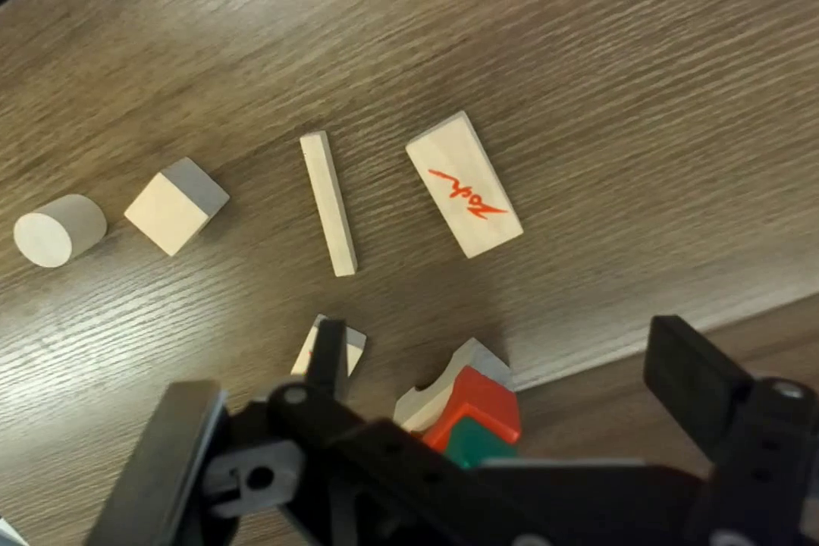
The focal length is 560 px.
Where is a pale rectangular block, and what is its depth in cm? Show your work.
Position in the image: (447, 152)
Edges: (434, 127), (493, 247)
Span in pixels = √((493 − 434)² + (247 − 127)²) = 134 px
Actual span ≈ 5.9 cm
Depth = focal length × actual span ÷ span in pixels = 560 × 5.9 ÷ 134 = 24.7 cm
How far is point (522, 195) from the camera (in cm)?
25.7
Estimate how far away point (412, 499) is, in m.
0.08
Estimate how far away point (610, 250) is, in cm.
26.3
